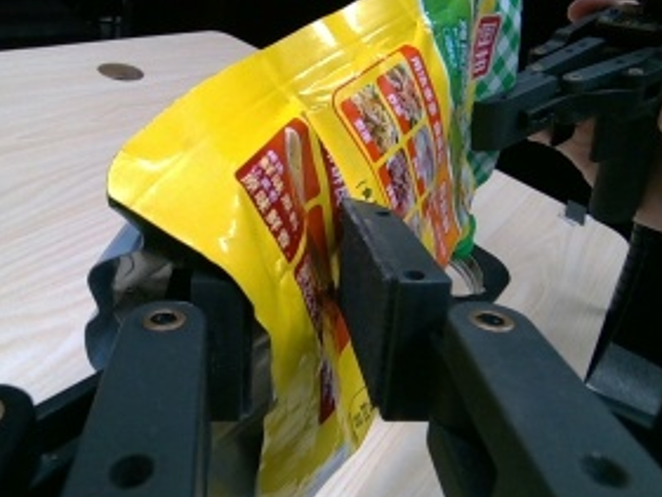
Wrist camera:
**How far are point <302, 20> and the yellow foil located at <354, 114> from each other?**
Approximately 1422mm.

**How far are point <243, 199> and point <239, 20> from each other?**
Approximately 1595mm.

**How far are point <641, 57> and point <177, 250> from each other?**
Approximately 238mm.

**How far are point <104, 107> and point <413, 114> from each other?**
Approximately 401mm.

